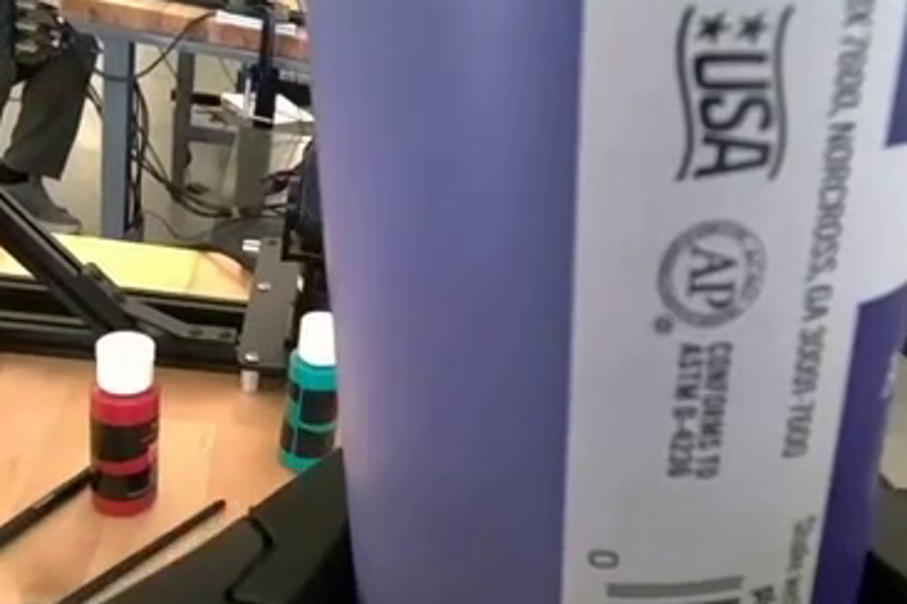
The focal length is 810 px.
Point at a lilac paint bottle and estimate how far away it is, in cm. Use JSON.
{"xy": [635, 50], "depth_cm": 4.5}
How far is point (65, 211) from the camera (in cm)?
218.1
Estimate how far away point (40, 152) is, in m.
2.114
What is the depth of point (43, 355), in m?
0.538
